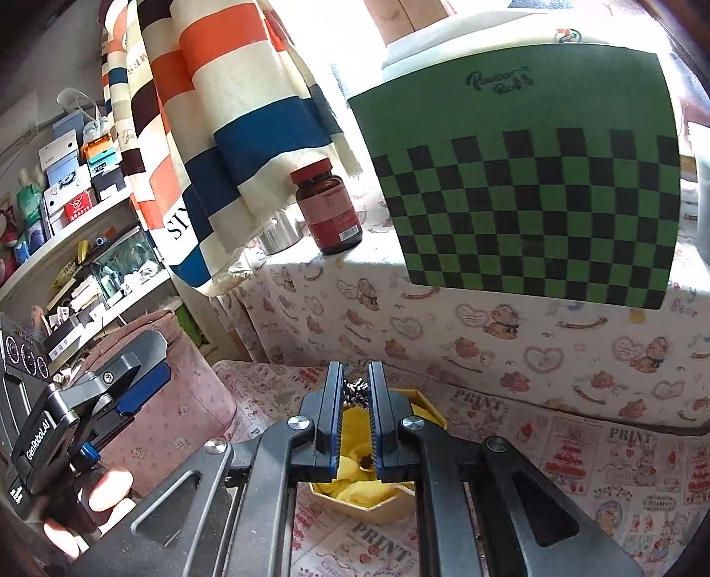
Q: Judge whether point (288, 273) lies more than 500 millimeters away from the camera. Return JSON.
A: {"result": false}
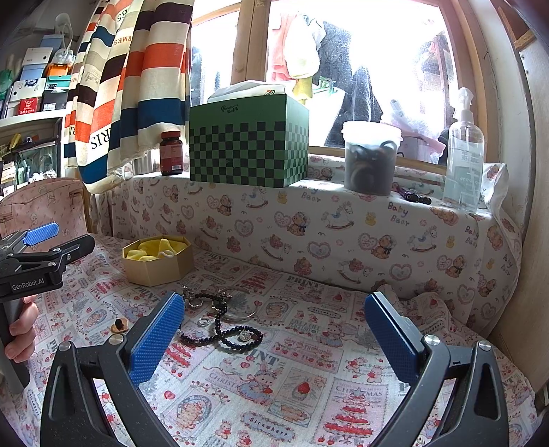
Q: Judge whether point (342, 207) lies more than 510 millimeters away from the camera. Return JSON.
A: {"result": false}
